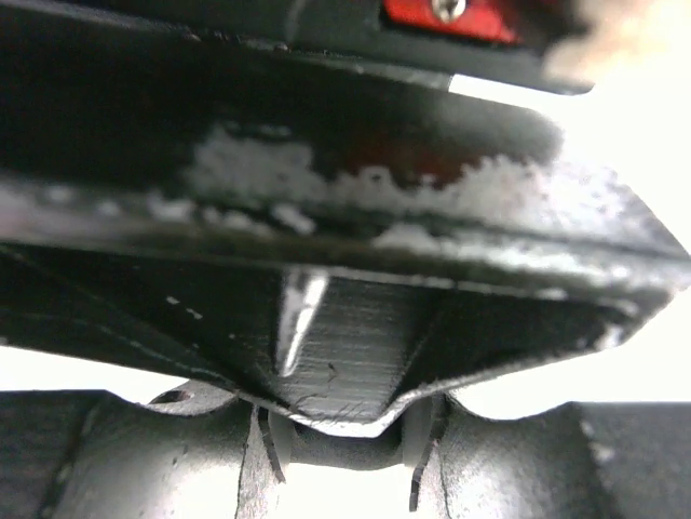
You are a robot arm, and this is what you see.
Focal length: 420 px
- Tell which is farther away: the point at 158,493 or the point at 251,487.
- the point at 251,487
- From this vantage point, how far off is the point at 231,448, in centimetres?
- ~6.1 cm
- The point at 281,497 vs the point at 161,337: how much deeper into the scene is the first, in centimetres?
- ~5.0 cm
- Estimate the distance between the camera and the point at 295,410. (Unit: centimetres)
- ~7.8 cm
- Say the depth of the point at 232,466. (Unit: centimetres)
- ~6.2 cm
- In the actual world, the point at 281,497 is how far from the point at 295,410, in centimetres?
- ~3.9 cm
